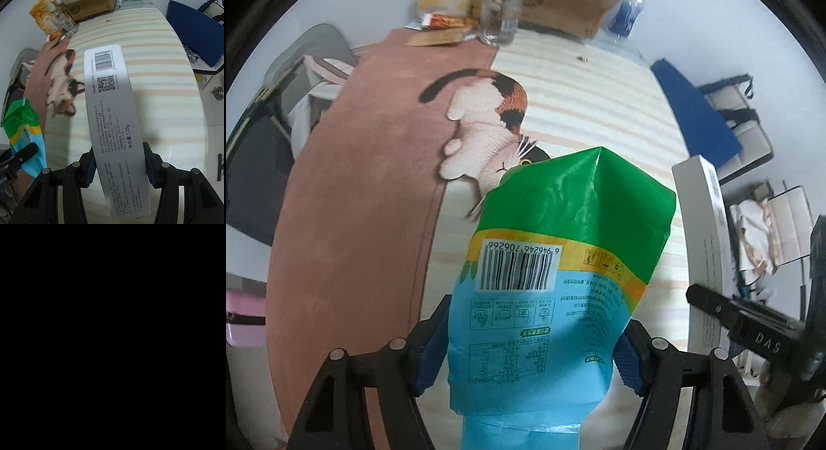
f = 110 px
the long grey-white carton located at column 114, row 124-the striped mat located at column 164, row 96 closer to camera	The long grey-white carton.
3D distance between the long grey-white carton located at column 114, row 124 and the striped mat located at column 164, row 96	5.7 in.
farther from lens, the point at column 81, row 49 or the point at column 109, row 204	The point at column 81, row 49.
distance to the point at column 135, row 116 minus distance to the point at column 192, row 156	-1.9 in.
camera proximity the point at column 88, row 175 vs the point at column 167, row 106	The point at column 88, row 175.
